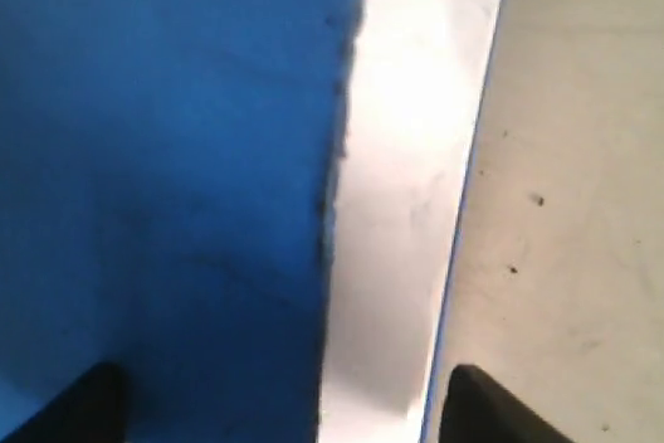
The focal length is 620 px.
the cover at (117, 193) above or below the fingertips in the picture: above
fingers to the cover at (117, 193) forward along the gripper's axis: 0.6 centimeters
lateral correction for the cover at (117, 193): left
